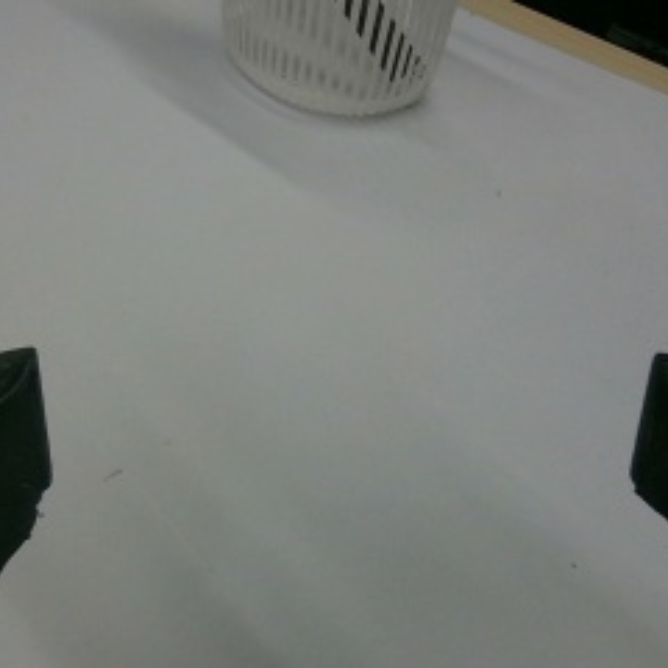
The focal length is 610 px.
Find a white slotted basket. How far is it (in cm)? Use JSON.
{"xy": [340, 57], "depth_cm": 29.3}
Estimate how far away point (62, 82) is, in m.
0.326
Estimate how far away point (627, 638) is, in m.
0.169
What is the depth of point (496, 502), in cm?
19.1
